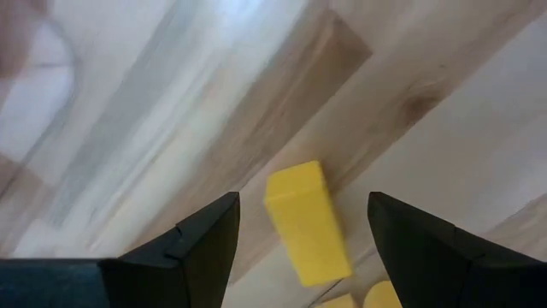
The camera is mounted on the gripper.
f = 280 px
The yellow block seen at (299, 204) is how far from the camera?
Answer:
about 13.4 centimeters
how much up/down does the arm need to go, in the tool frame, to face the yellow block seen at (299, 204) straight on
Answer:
down by 1.2 centimeters
